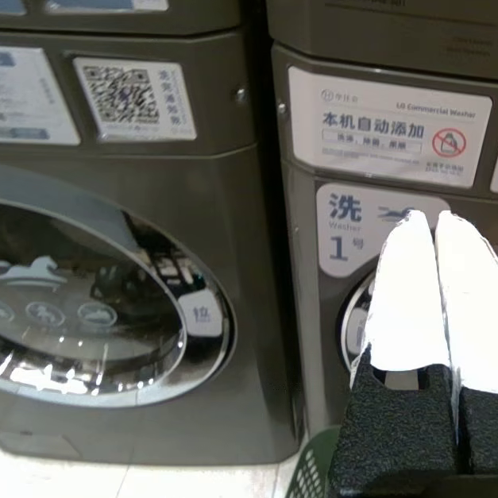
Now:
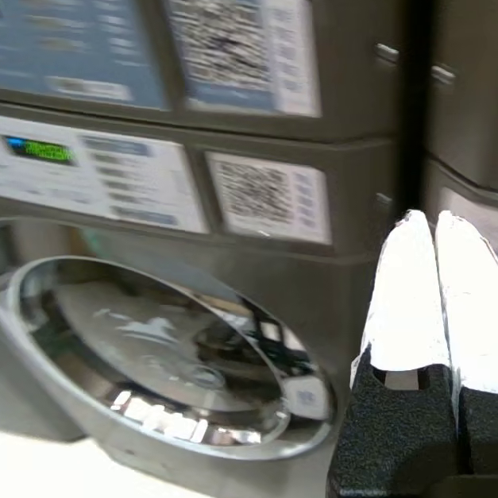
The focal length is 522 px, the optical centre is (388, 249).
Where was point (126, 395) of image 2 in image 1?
[9, 360]
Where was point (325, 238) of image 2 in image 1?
[194, 135]
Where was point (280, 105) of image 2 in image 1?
[133, 2]
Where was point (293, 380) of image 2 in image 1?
[187, 296]
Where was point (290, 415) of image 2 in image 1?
[187, 338]
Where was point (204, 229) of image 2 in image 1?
[77, 139]
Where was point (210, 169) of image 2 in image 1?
[78, 75]
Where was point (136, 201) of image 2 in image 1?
[3, 117]
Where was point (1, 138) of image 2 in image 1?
out of view
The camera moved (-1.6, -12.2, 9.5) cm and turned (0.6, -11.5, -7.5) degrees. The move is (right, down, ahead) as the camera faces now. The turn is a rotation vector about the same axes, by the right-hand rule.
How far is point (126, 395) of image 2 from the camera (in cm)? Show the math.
Match in image 1: (9, 360)
Lens distortion: small
Without the rotation = (9, 360) rotated by (-0.6, 11.5, 7.5) degrees = (140, 314)
Disparity in y = 314 - 395 = -81 px
Pixels from centre = 314 - 249 = 65 px
Depth = (focal length · move down - pixels from centre · move ahead) / disparity = (522 · (-12.2) - 65 · 9.5) / (-81) = (-6368.4 - 617.5) / (-81) = -6985.9 / (-81) = 86.2 cm
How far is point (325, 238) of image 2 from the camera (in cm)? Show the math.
Match in image 1: (194, 135)
Lens distortion: small
Without the rotation = (194, 135) rotated by (-0.6, 11.5, 7.5) degrees = (321, 130)
Disparity in y = 130 - 238 = -108 px
Pixels from centre = 130 - 249 = -119 px
Depth = (focal length · move down - pixels from centre · move ahead) / disparity = (522 · (-12.2) - (-119) · 9.5) / (-108) = (-6368.4 - (-1130.5)) / (-108) = -5237.9 / (-108) = 48.5 cm
